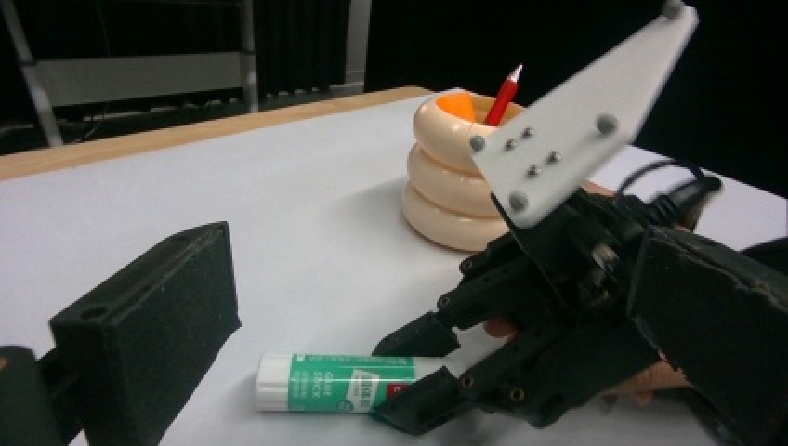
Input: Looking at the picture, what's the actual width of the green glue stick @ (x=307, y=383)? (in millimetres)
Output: 23
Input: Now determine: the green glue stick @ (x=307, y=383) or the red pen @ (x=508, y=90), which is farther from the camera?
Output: red pen
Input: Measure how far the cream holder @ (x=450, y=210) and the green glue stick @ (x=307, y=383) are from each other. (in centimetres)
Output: 16.5
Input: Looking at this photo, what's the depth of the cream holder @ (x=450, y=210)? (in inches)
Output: 11.7
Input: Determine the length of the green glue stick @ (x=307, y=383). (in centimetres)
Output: 6.5
